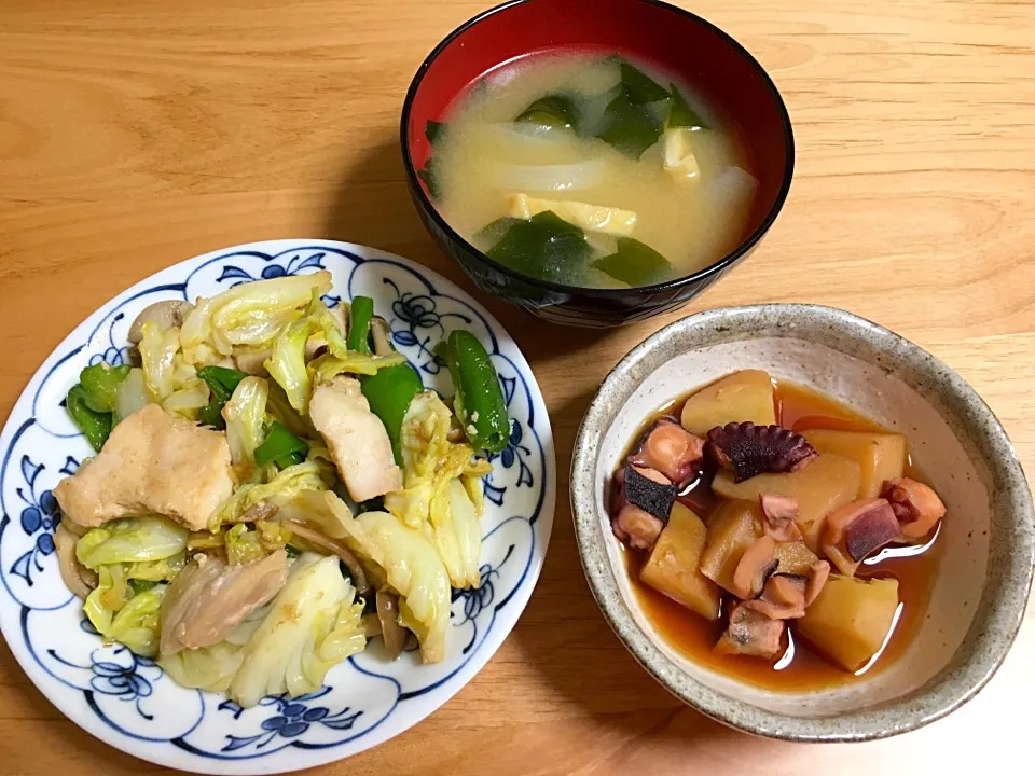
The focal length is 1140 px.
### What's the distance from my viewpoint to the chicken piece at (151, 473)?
35.3cm

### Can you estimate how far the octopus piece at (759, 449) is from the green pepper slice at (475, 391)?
9.2cm

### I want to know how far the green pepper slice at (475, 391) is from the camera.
37.1cm

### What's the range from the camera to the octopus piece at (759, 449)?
35.2cm

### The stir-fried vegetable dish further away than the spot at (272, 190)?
No

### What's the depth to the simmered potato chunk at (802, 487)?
34.9cm

